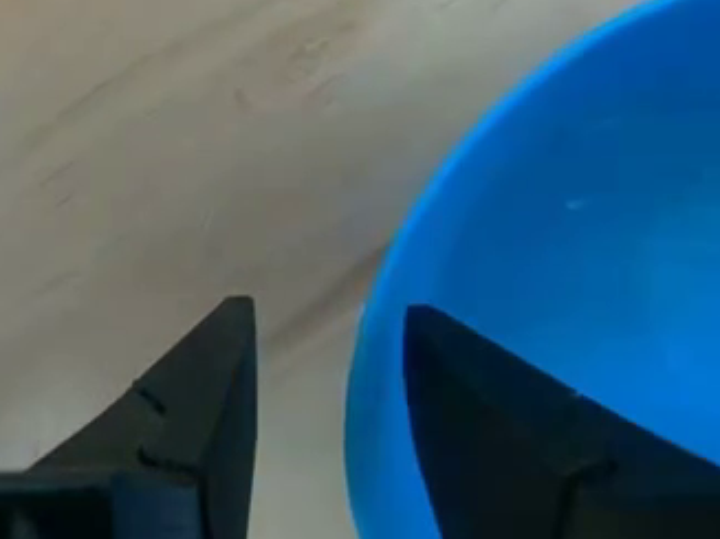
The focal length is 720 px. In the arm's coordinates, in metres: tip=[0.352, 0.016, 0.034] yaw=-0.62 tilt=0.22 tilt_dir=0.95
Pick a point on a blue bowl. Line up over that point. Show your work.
Blue bowl: at (690, 225)
Where the gripper would land: (326, 289)
Error right in the image: about 0.066 m
Error up in the image: about 0.013 m
Image right, in the arm's axes = (cos(yaw), sin(yaw)) = (cos(-0.62), sin(-0.62)) = (0.814, -0.581)
Image up, in the arm's axes = (-sin(yaw), cos(yaw)) = (0.581, 0.814)
Move = error right * image right + error up * image up = 0.066 * (0.814, -0.581) + 0.013 * (0.581, 0.814) = (0.061, -0.028) m
Target = tip + move = (0.352, 0.016) + (0.061, -0.028) = (0.413, -0.012) m
Length of the move = sqrt(0.061^2 + (-0.028)^2) = 0.067 m
Already lined up (within 0.02 m)? 0.067 >= 0.02, so no
